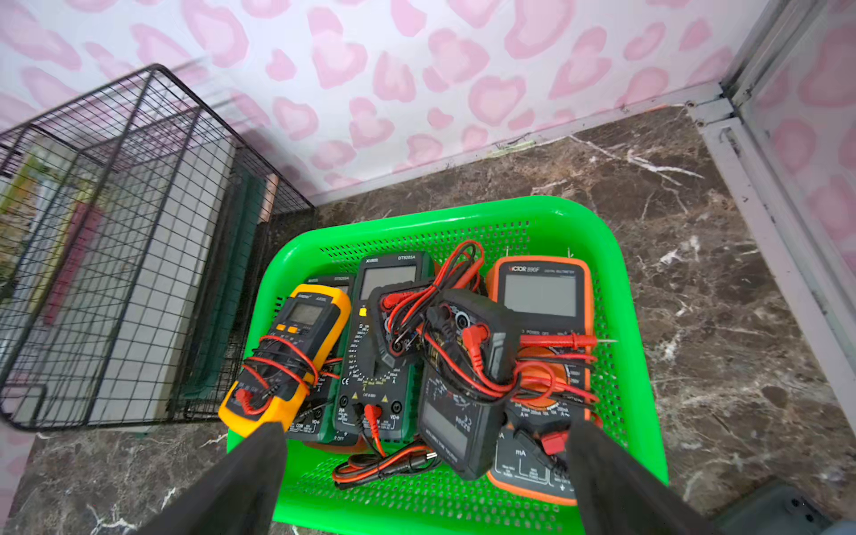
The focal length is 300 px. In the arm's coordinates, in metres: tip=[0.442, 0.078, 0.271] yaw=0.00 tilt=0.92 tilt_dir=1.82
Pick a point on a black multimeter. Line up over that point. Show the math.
Black multimeter: at (445, 430)
Spot straight below the gripper: (480, 424)
Offset right in the picture ~ -0.030 m
Offset up in the picture ~ -0.005 m
Picture right, in the arm's axes = (cos(yaw), sin(yaw)) = (cos(0.00), sin(0.00)) = (1.000, 0.000)
Picture up, in the arm's axes = (-sin(yaw), cos(yaw)) = (0.000, 1.000)
Move = offset right * picture right + offset up * picture up = -0.030 * (1.000, 0.000) + (-0.005) * (0.000, 1.000) = (-0.030, -0.005) m
New position = tip + move = (0.442, 0.078) + (-0.030, -0.005) = (0.412, 0.073) m
Distance to move = sqrt((-0.030)**2 + (-0.005)**2) = 0.030 m
Already lined up (within 0.02 m)? 0.030 >= 0.02, so no
